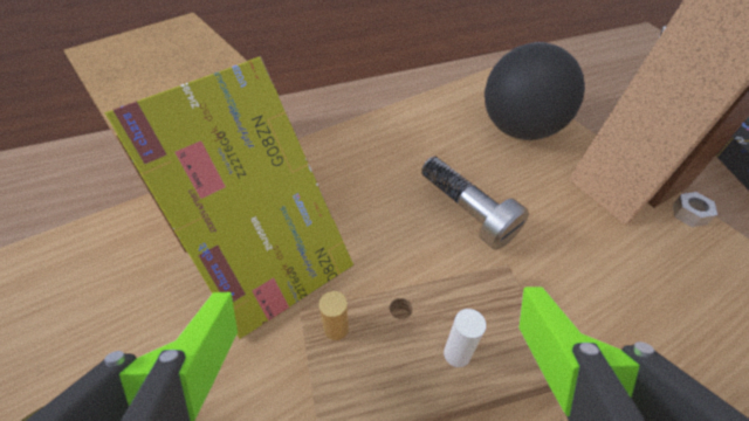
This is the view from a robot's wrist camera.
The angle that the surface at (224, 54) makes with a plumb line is 90°.
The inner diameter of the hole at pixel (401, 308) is 1.2 centimetres.
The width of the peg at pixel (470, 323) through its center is 1.2 centimetres.
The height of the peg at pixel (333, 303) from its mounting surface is 2.5 centimetres.
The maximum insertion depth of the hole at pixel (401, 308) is 1.1 centimetres.
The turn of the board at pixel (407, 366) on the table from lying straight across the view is 15°.
